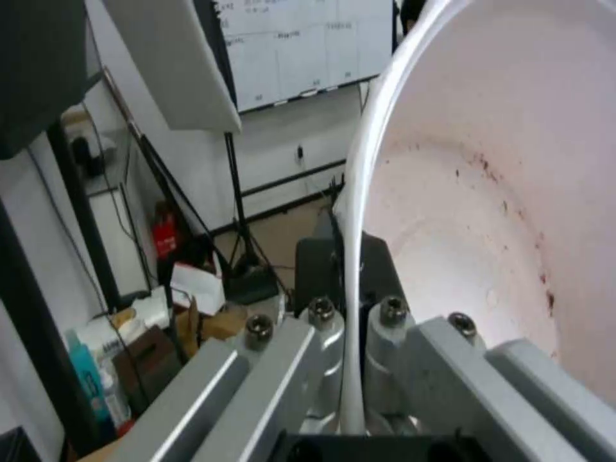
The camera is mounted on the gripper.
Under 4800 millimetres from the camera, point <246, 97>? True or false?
True.
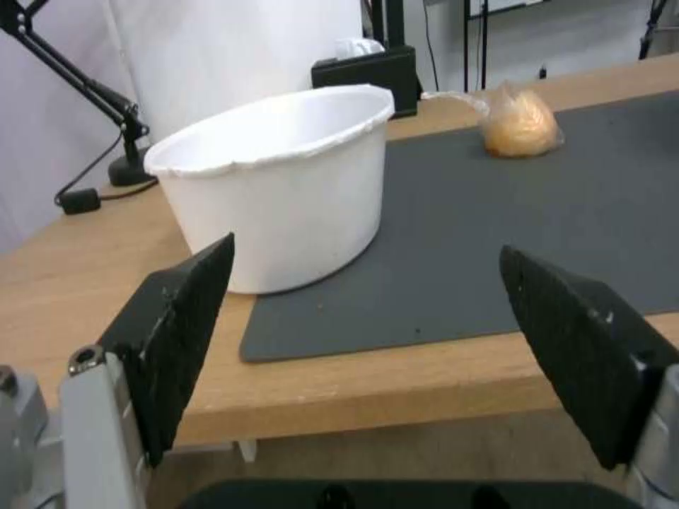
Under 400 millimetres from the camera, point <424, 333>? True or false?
True.
